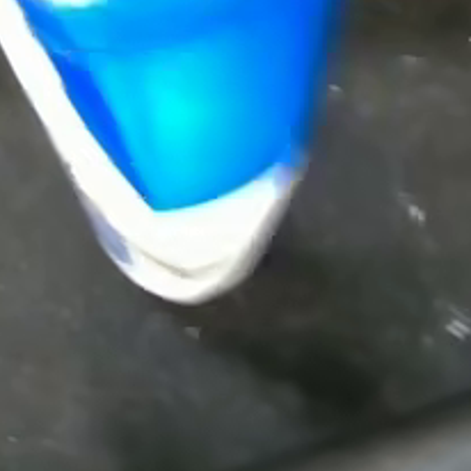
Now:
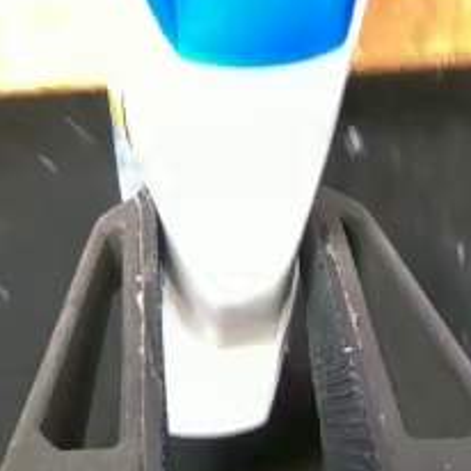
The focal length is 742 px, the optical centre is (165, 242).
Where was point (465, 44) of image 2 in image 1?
out of view
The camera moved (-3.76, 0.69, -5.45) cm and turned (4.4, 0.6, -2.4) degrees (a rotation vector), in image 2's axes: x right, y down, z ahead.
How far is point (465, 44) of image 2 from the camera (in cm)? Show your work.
Same point in image 1: out of view, so can't triangulate
Estimated depth ≈ 28.1 cm
